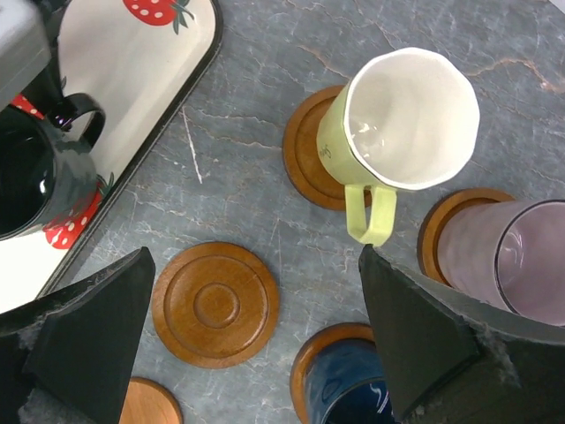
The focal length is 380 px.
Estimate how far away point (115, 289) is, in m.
0.109
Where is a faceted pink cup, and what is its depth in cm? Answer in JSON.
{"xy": [525, 251], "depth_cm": 33.2}
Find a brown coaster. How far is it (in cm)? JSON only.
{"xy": [216, 302], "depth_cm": 33.1}
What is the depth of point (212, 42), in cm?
31.9
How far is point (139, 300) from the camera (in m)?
0.131
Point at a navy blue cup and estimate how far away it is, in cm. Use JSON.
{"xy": [343, 374], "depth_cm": 27.2}
